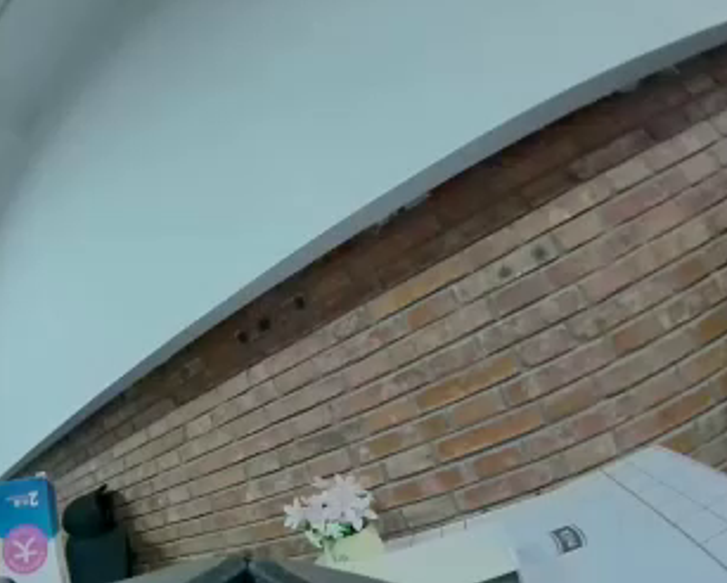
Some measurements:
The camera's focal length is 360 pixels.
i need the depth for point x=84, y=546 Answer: 829 millimeters
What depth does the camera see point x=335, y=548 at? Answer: 620 millimeters
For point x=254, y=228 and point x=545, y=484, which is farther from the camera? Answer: Point x=254, y=228
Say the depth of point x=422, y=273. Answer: 872 millimeters
